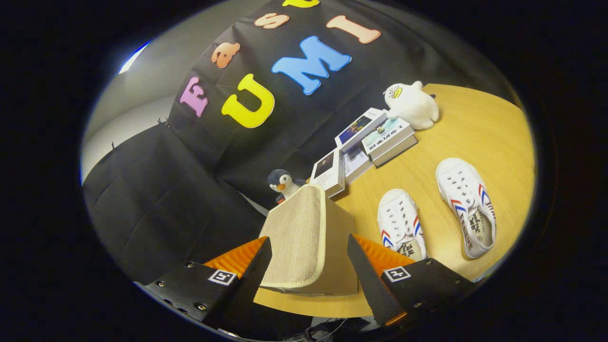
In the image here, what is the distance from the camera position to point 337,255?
0.242m

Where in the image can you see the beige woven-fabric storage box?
[306, 237]

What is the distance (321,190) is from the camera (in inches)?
13.59

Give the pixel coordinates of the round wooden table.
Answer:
[484, 128]

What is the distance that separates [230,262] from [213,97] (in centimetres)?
110.9

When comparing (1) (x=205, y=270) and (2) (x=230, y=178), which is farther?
(2) (x=230, y=178)

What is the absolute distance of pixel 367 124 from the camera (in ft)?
1.699

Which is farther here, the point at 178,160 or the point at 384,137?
the point at 178,160

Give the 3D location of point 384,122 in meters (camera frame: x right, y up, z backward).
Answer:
(0.272, 0.225, -0.485)

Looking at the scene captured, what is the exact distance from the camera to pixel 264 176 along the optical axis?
1078 mm

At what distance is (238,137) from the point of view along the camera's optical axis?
0.919 meters

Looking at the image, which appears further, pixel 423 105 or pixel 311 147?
pixel 311 147

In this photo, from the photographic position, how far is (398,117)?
416 mm

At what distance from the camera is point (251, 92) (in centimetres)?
73.6

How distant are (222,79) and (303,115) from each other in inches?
24.37

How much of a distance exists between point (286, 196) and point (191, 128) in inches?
39.22

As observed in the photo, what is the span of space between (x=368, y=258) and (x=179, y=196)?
3.690 ft

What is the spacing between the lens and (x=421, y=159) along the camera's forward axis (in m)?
0.335

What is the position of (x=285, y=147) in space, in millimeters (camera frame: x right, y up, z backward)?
(-140, 208, -932)
